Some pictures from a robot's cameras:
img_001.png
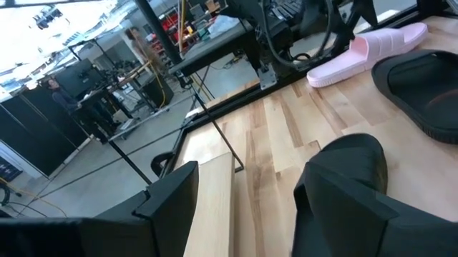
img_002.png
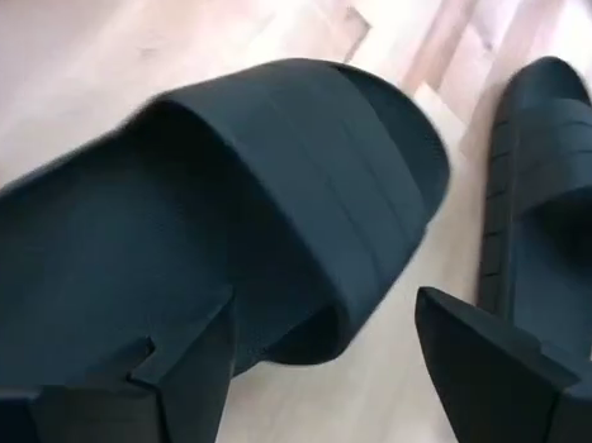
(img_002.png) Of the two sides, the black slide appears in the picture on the right.
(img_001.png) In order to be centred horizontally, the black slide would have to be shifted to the left.
